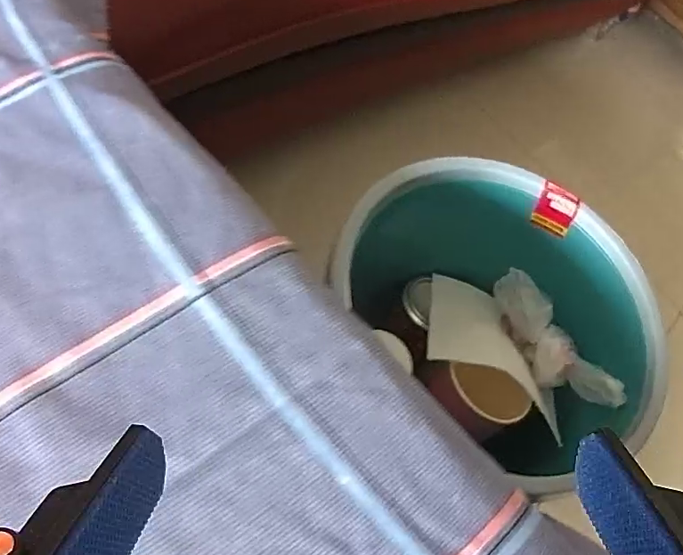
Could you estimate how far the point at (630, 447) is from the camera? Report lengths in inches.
Around 11.0 inches.
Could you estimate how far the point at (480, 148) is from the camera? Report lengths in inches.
Around 40.3 inches.
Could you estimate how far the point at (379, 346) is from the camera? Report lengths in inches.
Around 8.8 inches.
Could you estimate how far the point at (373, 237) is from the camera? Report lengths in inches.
Around 14.1 inches.
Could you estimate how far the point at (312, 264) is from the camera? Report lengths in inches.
Around 32.0 inches.
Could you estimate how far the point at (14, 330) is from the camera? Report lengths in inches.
Around 7.4 inches.
